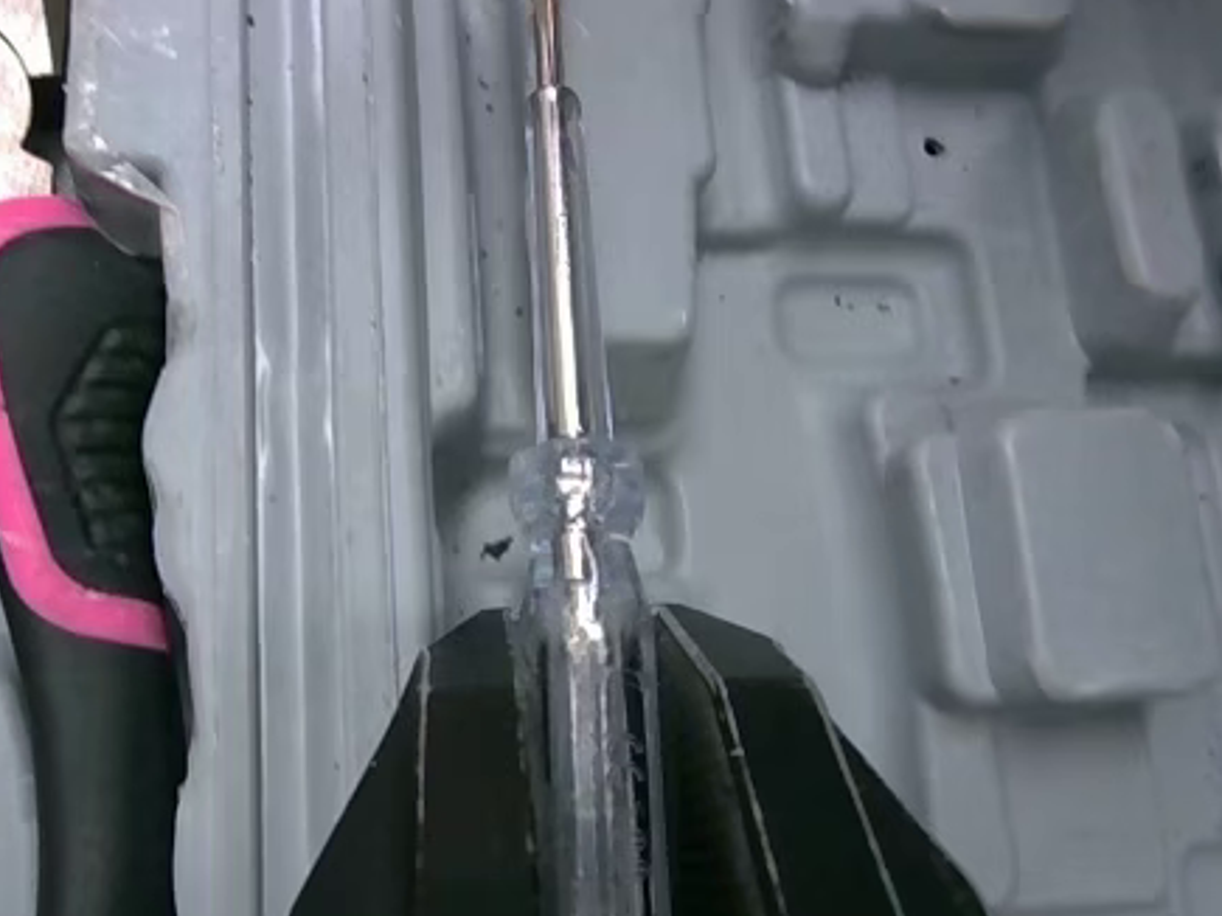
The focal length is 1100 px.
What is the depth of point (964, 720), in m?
0.12
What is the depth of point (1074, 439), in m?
0.13
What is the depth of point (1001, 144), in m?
0.14
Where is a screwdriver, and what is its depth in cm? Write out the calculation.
Pixel: (566, 456)
Edges: (515, 608), (643, 595)
Size in pixels = sqrt((643 - 515)^2 + (608 - 595)^2) = 129 px
Actual size: about 1.2 cm
Distance = focal length * actual size / size in pixels = 1100 * 1.2 / 129 = 10.2 cm
